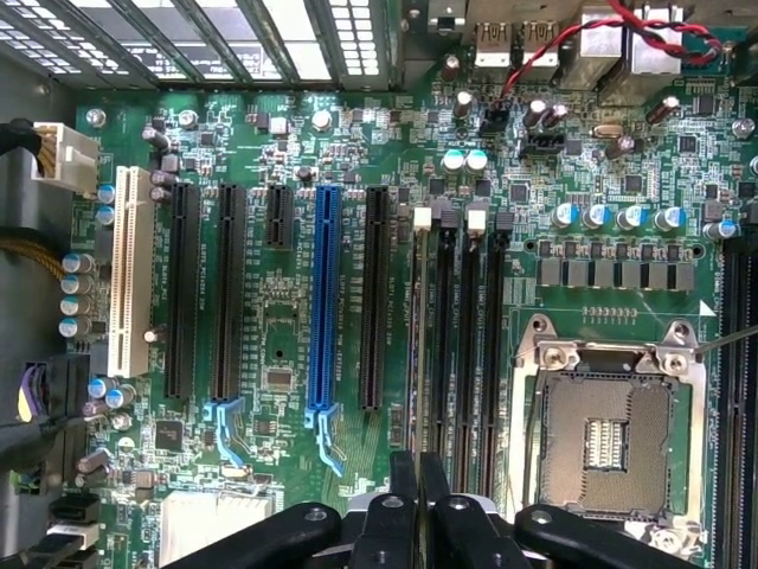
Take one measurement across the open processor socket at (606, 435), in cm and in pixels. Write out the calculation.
True span ≈ 7.7 cm
Edges: (511, 431), (704, 440)
Span in the image = √((704 − 511)² + (440 − 431)²) = 193 px
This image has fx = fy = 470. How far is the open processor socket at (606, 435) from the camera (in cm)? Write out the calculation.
Distance = focal length × true span / span in the image = 470 × 7.7 / 193 = 18.8 cm
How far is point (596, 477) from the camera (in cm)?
18.8
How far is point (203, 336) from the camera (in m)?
0.20
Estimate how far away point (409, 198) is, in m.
0.20
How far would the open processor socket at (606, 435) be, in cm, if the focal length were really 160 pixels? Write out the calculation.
Distance = focal length × true span / span in the image = 160 × 7.7 / 193 = 6.4 cm
